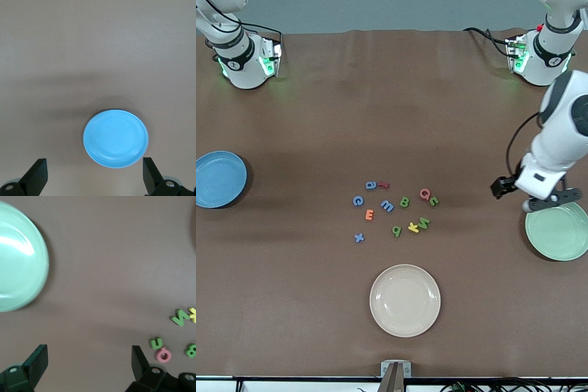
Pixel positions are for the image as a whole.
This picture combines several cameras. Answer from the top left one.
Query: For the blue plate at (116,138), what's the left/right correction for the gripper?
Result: Close to 5 centimetres to the right.
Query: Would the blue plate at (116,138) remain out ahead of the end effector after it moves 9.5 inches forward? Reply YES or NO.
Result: YES
